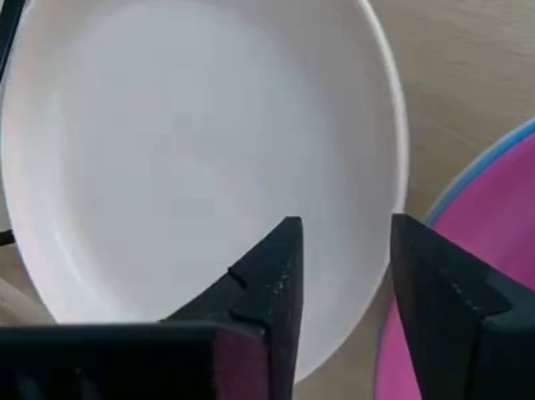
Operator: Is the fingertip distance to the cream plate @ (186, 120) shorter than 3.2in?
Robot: No.
